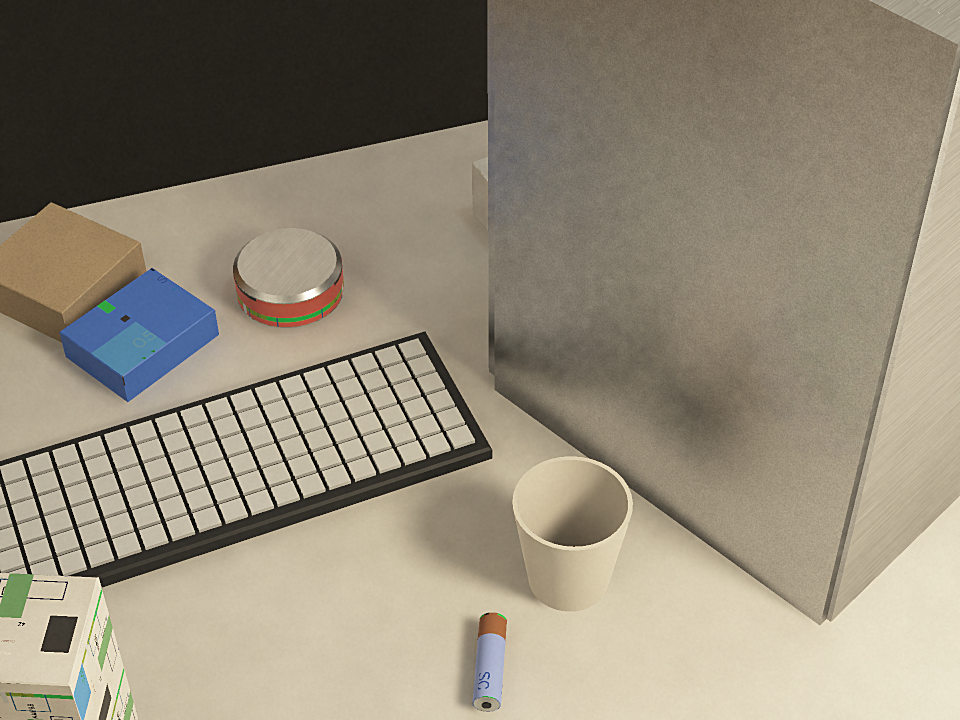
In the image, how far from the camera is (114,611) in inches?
45.69

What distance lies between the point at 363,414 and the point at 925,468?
0.401 m

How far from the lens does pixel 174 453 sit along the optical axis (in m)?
1.238

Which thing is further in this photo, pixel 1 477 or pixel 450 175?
pixel 450 175

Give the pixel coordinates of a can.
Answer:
(288, 277)

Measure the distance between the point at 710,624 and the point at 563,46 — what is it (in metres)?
0.399

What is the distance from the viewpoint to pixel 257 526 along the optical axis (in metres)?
1.194

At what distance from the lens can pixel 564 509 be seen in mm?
1169

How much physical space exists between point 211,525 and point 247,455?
6.6 cm

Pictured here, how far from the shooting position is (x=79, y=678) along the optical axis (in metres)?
0.901

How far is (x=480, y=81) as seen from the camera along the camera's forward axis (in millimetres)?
1938

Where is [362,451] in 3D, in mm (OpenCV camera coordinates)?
(-84, 65, 1234)

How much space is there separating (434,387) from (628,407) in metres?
0.168

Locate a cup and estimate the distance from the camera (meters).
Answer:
(572, 519), 1.174 meters

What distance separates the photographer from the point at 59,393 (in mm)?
1297

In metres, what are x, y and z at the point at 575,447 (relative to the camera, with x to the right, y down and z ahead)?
(0.070, 0.064, 1.256)

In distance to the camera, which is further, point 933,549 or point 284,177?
point 284,177

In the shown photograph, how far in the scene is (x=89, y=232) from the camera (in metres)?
1.365

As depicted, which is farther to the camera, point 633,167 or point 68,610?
point 633,167
